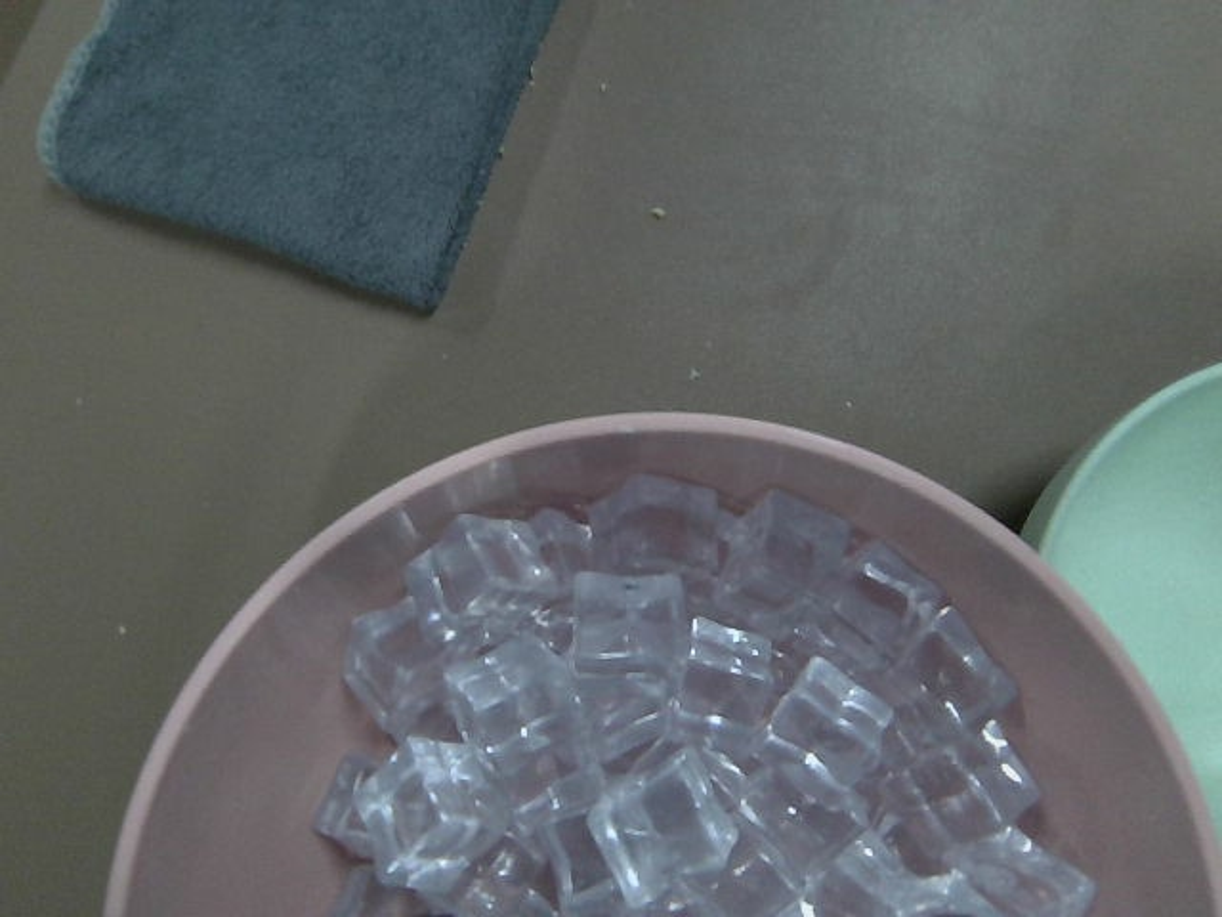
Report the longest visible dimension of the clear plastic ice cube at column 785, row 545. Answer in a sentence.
Taking its longest dimension, the clear plastic ice cube at column 785, row 545 measures about 1.3 inches.

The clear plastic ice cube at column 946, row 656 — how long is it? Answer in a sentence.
From one end to the other, the clear plastic ice cube at column 946, row 656 is roughly 1.0 inches.

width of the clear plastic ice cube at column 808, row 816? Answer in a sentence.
In reality, the clear plastic ice cube at column 808, row 816 is 0.9 inches wide.

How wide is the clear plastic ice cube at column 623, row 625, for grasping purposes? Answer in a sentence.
The breadth of the clear plastic ice cube at column 623, row 625 is about 1.0 inches.

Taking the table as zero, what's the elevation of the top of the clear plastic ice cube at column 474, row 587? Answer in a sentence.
The top of the clear plastic ice cube at column 474, row 587 is 2.8 inches above the table.

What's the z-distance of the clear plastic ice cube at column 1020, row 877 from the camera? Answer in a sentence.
The depth of the clear plastic ice cube at column 1020, row 877 is 7.4 inches.

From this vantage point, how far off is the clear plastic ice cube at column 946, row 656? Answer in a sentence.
The z-distance from the camera to the clear plastic ice cube at column 946, row 656 is 7.7 inches.

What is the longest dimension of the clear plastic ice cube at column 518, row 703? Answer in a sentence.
Along its longest axis, the clear plastic ice cube at column 518, row 703 measures 1.6 inches.

